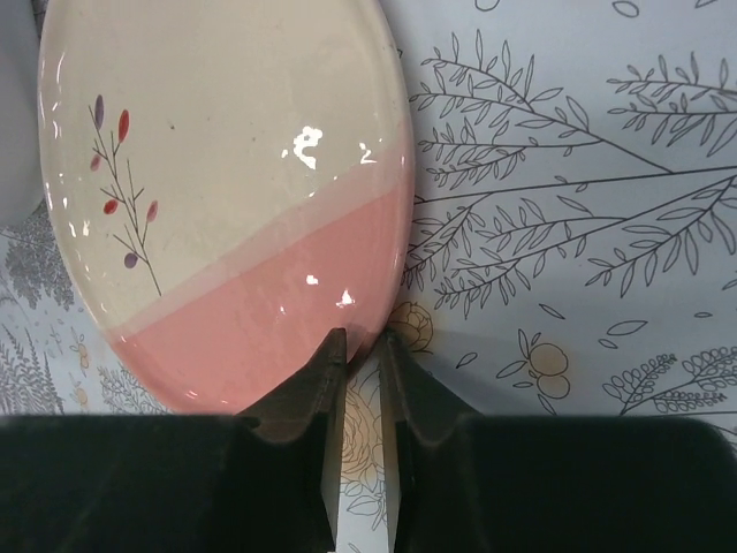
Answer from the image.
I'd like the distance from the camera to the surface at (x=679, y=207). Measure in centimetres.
10.2 centimetres.
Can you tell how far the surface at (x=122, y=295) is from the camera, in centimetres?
22.2 centimetres.
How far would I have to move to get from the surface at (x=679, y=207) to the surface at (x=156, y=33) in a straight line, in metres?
0.188 metres.
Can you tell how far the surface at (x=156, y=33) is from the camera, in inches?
6.9 inches.
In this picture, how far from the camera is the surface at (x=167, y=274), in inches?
7.9 inches.
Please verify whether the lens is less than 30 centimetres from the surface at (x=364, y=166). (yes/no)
Yes.
